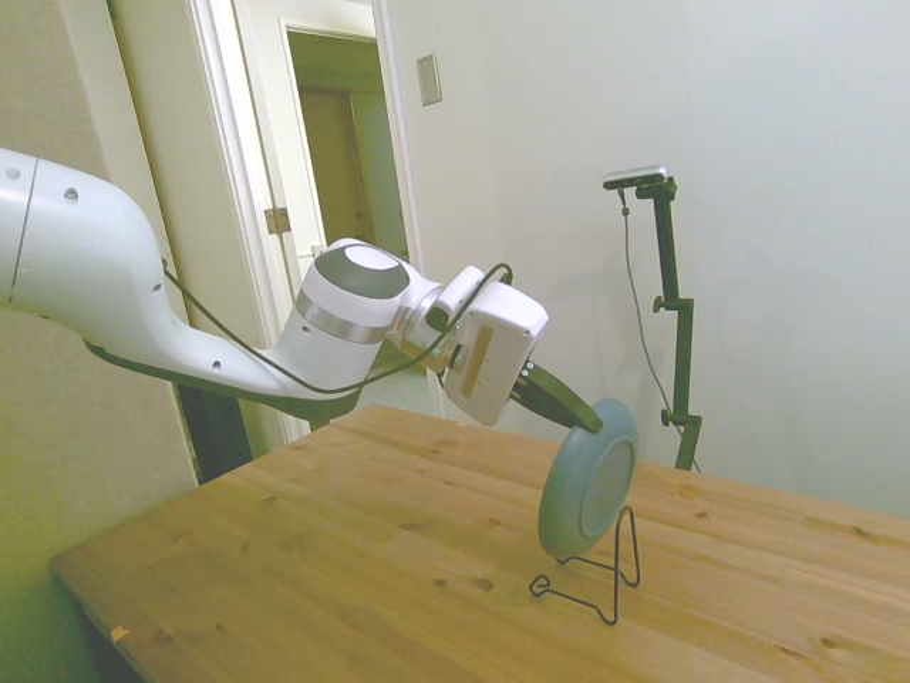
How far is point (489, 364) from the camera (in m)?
0.580
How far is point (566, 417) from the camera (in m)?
0.579
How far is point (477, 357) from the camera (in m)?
0.589
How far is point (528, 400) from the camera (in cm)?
59.5
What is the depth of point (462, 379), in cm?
63.1
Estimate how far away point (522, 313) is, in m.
0.518
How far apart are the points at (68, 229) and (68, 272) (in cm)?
2.8
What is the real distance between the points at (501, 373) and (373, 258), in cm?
17.5
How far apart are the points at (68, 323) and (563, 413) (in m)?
0.438
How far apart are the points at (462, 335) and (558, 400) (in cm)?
11.9
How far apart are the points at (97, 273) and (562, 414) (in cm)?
42.8
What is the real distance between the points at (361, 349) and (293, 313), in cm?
7.4
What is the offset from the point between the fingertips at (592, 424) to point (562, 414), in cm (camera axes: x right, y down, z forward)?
-3.1, -1.0, 0.3
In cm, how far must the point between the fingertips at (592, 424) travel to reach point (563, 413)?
3.3
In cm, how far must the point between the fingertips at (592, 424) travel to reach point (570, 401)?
3.4
